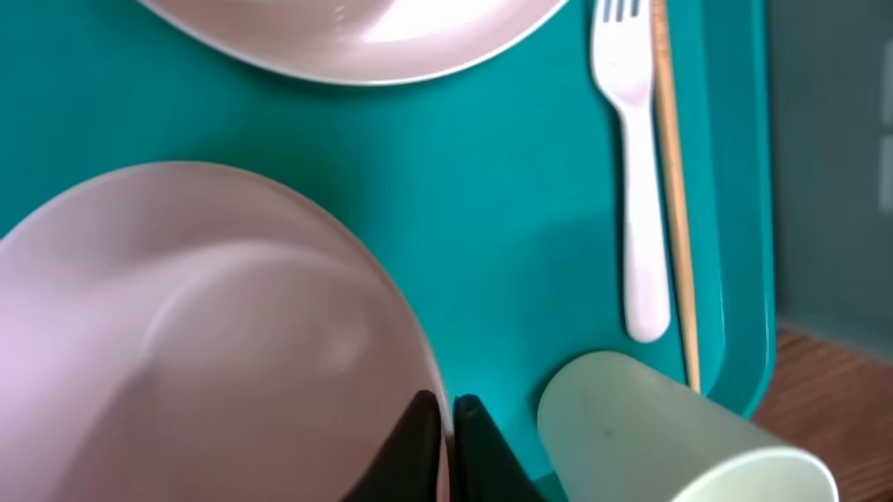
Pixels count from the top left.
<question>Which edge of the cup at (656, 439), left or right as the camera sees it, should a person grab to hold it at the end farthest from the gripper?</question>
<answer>right</answer>
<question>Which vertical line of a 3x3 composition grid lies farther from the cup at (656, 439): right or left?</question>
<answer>left</answer>
